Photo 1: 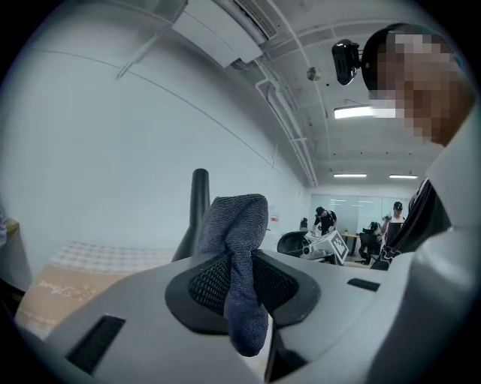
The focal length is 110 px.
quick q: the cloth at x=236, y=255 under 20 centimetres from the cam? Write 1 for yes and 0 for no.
1
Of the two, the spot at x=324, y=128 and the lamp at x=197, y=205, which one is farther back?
the spot at x=324, y=128
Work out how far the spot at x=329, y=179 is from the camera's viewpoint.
425 centimetres
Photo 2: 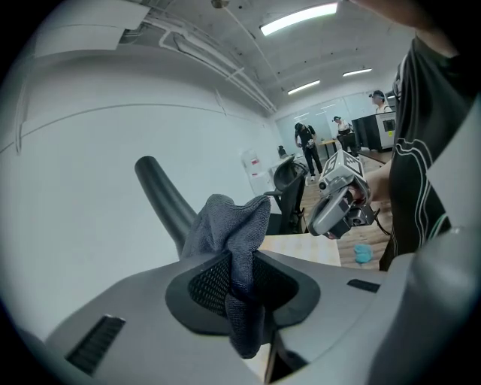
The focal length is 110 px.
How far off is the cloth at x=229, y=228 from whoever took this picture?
10 centimetres
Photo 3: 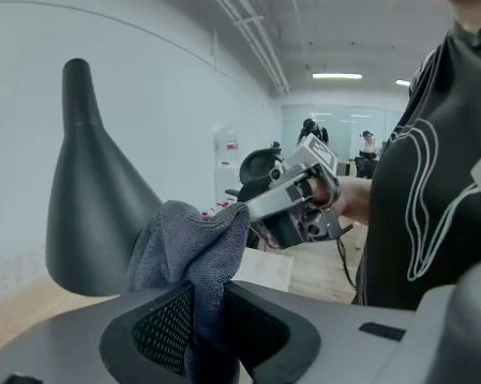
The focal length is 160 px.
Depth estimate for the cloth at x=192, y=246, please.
9 centimetres
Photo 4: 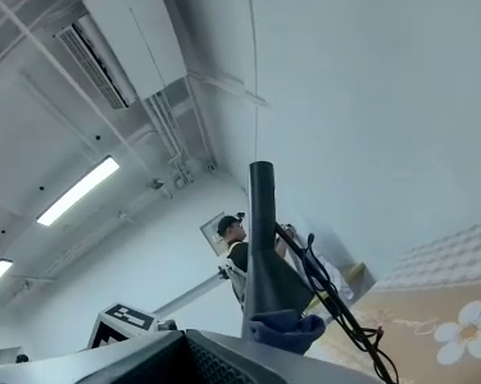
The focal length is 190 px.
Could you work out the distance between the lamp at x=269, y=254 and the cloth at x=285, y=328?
13 centimetres
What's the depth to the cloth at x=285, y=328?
17 centimetres
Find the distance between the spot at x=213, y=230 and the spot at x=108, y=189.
175 centimetres
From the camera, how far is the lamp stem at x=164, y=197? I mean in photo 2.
14 centimetres
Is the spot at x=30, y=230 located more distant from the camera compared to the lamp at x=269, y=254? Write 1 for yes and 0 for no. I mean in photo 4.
1
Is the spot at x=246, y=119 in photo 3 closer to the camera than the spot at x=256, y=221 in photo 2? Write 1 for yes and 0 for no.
0
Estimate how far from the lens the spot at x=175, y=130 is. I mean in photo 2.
102 centimetres
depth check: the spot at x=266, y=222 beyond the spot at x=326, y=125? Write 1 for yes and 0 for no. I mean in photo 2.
0
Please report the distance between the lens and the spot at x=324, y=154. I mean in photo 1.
359 centimetres
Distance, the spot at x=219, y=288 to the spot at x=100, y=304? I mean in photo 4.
209 centimetres
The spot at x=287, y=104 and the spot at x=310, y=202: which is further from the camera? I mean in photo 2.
the spot at x=287, y=104
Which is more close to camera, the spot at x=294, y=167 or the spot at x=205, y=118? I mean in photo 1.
the spot at x=205, y=118
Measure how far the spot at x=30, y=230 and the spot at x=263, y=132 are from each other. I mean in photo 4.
328 centimetres
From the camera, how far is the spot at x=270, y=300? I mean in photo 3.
8 centimetres
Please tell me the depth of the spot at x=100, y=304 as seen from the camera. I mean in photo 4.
228 centimetres
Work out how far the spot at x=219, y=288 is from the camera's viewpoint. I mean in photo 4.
254 centimetres
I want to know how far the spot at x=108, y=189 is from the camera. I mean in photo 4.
247 centimetres
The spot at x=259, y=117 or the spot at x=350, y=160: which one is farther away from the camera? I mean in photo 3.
the spot at x=350, y=160
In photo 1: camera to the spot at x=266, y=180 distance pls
210 centimetres
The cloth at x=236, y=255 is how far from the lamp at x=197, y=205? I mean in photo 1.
16 centimetres
